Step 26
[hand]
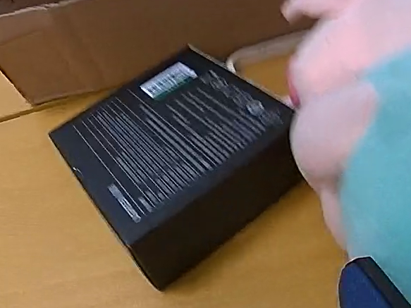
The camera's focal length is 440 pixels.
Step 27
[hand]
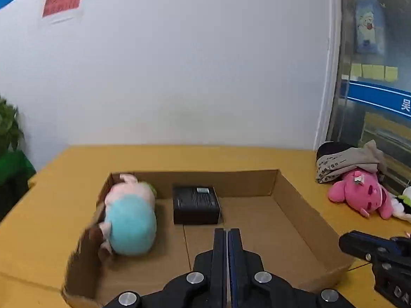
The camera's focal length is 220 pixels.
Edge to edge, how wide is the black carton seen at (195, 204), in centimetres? about 10.0 cm
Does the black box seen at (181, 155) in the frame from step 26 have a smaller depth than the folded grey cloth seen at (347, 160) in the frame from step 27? yes
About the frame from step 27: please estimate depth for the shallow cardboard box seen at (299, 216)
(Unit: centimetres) about 47.5 cm
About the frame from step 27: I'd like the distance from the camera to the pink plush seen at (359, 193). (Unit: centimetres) about 54.5 cm
